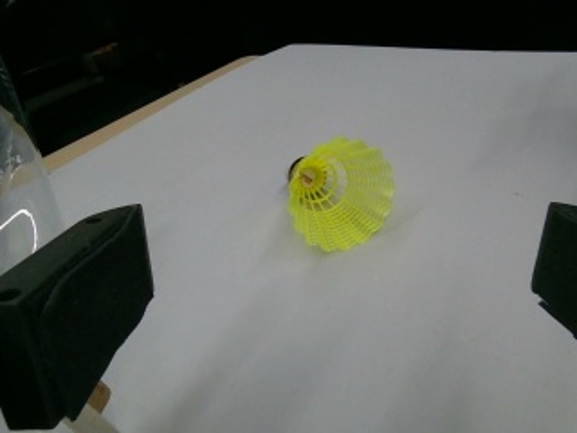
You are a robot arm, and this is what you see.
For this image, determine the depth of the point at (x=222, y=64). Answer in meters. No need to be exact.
1.47 meters
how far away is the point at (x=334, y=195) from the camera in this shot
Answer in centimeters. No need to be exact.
26 centimeters
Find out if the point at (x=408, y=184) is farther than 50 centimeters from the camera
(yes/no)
no
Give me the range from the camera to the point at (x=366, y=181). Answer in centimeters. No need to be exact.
24 centimeters
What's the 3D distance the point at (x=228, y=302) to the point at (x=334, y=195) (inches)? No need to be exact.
4 inches
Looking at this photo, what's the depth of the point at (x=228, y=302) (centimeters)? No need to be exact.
21 centimeters
